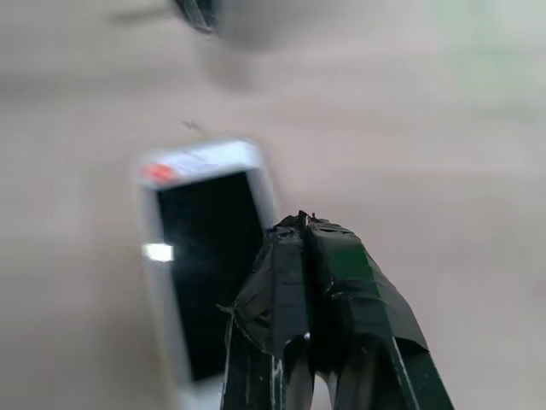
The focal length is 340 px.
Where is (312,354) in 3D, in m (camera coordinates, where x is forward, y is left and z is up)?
(0.061, -0.008, -0.027)

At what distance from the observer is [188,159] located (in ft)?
0.558

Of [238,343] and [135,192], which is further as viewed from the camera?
[135,192]

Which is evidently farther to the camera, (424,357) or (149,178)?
(149,178)

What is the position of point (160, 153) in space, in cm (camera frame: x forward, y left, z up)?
(16.8, 5.4, 2.6)

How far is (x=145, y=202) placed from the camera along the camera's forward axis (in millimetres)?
161

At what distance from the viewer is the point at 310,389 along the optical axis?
2.48 inches

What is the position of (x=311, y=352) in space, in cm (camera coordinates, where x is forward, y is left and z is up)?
(6.0, -0.8, -2.7)

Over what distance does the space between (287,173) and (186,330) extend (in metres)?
0.086

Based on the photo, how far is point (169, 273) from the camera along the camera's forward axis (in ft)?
0.491

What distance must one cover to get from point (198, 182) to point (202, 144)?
0.80 inches

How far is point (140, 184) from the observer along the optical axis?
162 mm

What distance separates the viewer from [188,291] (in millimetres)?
148

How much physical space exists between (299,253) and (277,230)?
0.044 feet

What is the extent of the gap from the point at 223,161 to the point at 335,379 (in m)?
0.127

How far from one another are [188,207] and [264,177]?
0.040 metres

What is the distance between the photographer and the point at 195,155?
6.74 inches

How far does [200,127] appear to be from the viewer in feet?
0.576

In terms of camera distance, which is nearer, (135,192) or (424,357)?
(424,357)

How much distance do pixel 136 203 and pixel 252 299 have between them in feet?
0.376

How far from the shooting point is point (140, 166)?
0.165 m
